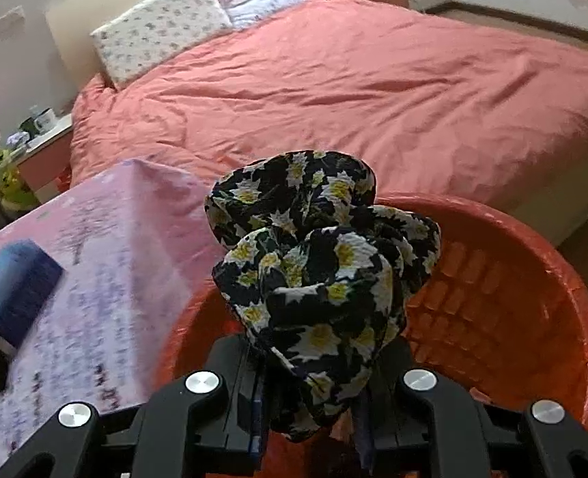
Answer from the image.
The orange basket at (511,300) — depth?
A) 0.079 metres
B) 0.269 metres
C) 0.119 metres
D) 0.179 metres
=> B)
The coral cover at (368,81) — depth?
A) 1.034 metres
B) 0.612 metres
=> A)
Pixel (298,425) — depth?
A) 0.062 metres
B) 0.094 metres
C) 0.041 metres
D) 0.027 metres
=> B)
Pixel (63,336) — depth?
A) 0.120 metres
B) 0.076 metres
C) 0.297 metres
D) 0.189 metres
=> C)
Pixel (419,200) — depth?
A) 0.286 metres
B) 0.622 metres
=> A)
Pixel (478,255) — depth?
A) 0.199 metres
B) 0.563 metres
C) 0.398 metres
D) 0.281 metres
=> D)
